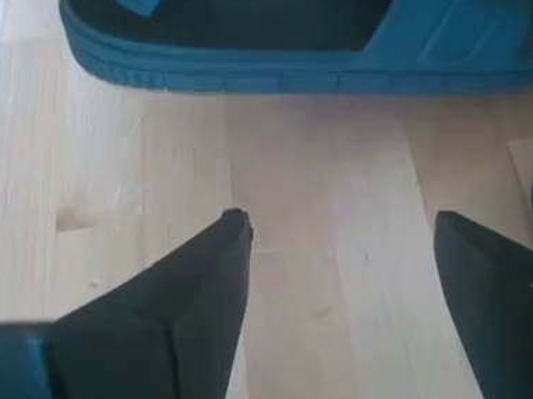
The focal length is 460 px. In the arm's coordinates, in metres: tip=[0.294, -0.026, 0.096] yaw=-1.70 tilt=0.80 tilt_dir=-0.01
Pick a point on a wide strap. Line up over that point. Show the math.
Wide strap: at (459, 16)
Spot straight below the gripper: (359, 303)
Gap right in the picture ≈ 0.045 m
Gap up in the picture ≈ 0.099 m
Picture right, in the arm's axes = (cos(yaw), sin(yaw)) = (cos(-1.70), sin(-1.70)) = (-0.129, -0.992)
Picture up, in the arm's axes = (-sin(yaw), cos(yaw)) = (0.992, -0.129)
Move = gap right × picture right + gap up × picture up = 0.045 × (-0.129, -0.992) + 0.099 × (0.992, -0.129) = (0.092, -0.057) m
Goal = tip + move = (0.294, -0.026) + (0.092, -0.057) = (0.386, -0.083) m
Distance to move = √(0.092² + (-0.057)²) = 0.108 m
Lined up before the move (within 0.02 m)? 0.108 ≥ 0.02, so no
